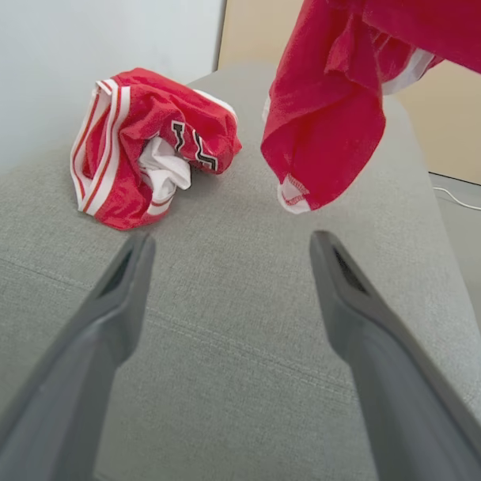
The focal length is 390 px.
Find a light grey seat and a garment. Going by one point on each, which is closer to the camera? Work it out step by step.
Light grey seat: pixel (234, 408), depth ≈ 28.7 cm
Garment: pixel (157, 126), depth ≈ 34.9 cm
Depths: 28.7 < 34.9
Closer: light grey seat
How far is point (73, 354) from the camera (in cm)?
7.0
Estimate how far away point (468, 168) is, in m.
1.354
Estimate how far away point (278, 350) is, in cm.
29.2
